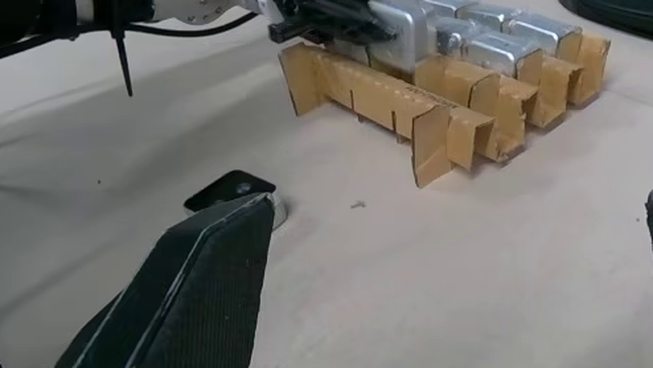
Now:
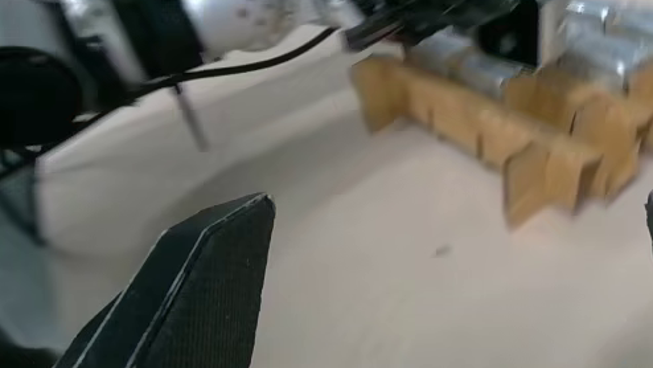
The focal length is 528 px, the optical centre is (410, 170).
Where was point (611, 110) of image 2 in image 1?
[503, 87]
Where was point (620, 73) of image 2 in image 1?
[511, 60]
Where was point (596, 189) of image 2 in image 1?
[490, 154]
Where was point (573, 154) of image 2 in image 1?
[469, 118]
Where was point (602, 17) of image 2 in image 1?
[499, 19]
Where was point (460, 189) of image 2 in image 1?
[376, 157]
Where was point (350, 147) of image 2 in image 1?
[278, 125]
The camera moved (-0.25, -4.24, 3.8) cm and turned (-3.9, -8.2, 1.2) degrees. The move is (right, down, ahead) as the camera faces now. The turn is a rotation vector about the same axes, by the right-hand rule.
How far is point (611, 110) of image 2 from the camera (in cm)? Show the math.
Match in image 1: (503, 87)
Lens distortion: small
Corrected for the turn = (503, 87) rotated by (3.9, 8.2, -1.2) degrees = (583, 43)
Parallax in y = 43 - 110 = -67 px
Pixels from centre = 43 - 170 = -127 px
Depth = (focal length * move down - pixels from centre * move ahead) / parallax = (528 * (-4.24) - (-127) * 3.8) / (-67) = (-2238.72 - (-482.6)) / (-67) = -1756.12 / (-67) = 26.2 cm
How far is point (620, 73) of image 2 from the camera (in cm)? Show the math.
Match in image 1: (511, 60)
Lens distortion: small
Corrected for the turn = (511, 60) rotated by (3.9, 8.2, -1.2) degrees = (592, 14)
Parallax in y = 14 - 73 = -59 px
Pixels from centre = 14 - 170 = -156 px
Depth = (focal length * move down - pixels from centre * move ahead) / parallax = (528 * (-4.24) - (-156) * 3.8) / (-59) = (-2238.72 - (-592.8)) / (-59) = -1645.92 / (-59) = 27.9 cm
